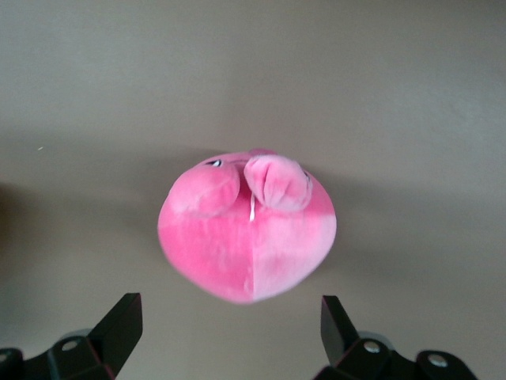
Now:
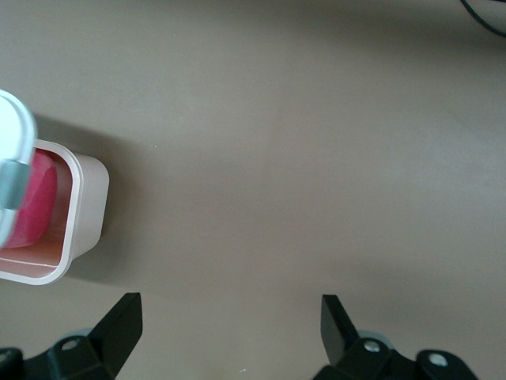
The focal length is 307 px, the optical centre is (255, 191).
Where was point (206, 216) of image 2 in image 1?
[135, 249]
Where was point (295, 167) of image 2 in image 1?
hidden
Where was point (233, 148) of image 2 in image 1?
[165, 146]
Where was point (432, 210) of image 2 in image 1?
[465, 227]
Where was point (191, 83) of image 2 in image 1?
[85, 39]
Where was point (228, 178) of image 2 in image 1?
[161, 192]
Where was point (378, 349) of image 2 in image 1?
on the gripper
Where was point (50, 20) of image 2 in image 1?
out of view
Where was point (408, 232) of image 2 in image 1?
[429, 259]
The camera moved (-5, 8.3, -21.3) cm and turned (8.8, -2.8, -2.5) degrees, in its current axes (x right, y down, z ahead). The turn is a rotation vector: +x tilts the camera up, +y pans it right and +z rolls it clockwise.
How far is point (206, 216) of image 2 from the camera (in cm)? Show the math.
Match in image 1: (135, 249)
Lens distortion: small
Corrected for the turn = (135, 249) rotated by (-8.8, 2.8, 2.5) degrees = (144, 293)
Parallax in y = 293 - 216 = 77 px
Pixels from centre = 293 - 191 = 102 px
Depth = (focal length * move down - pixels from centre * move ahead) / parallax = (307 * 8.3 - 102 * (-21.3)) / 77 = (2548.1 - (-2172.6)) / 77 = 4720.7 / 77 = 61.3 cm
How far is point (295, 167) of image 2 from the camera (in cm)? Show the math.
Match in image 1: hidden, so can't triangulate
Depth: about 60.0 cm
